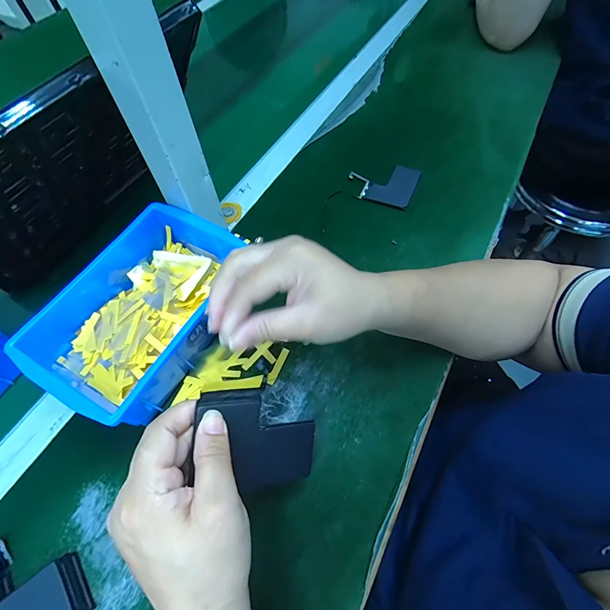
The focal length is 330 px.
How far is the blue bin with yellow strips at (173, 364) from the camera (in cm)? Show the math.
Opposite edges: (204, 218), (63, 405)
True size ≈ 23.6 cm
Apparent size = √((204 - 63)² + (405 - 218)²) = 234 px
Distance = focal length · true size / apparent size = 330 · 23.6 / 234 = 33.3 cm
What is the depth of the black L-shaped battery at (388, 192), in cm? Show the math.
Opposite edges: (348, 174), (414, 191)
True size ≈ 9.1 cm
Apparent size = √((414 - 348)² + (191 - 174)²) = 68 px
Distance = focal length · true size / apparent size = 330 · 9.1 / 68 = 44.2 cm
